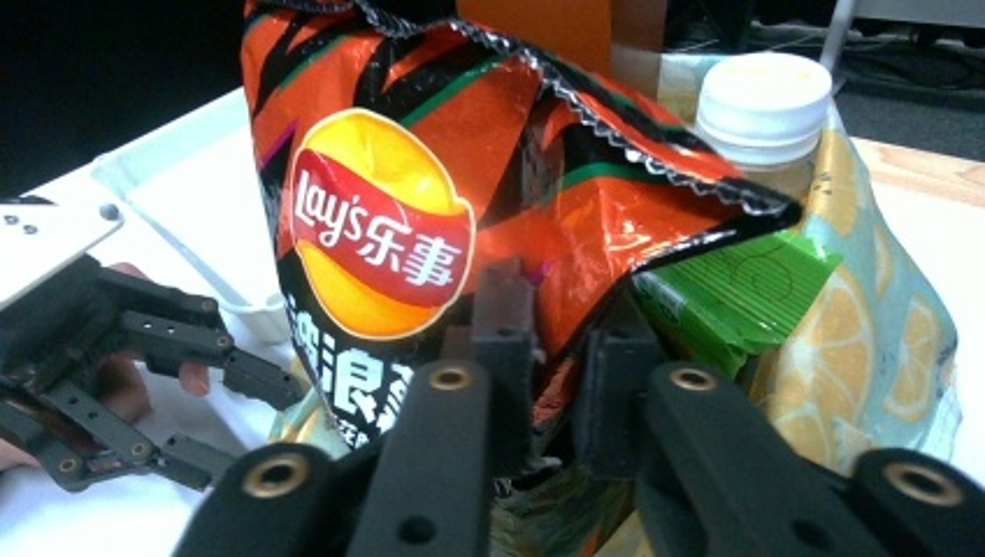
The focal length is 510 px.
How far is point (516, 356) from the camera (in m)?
0.078
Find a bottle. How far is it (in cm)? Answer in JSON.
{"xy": [765, 98], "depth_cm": 12.3}
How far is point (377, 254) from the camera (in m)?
0.116
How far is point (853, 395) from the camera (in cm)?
12.7
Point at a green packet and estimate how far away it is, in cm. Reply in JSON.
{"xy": [725, 300], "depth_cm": 11.6}
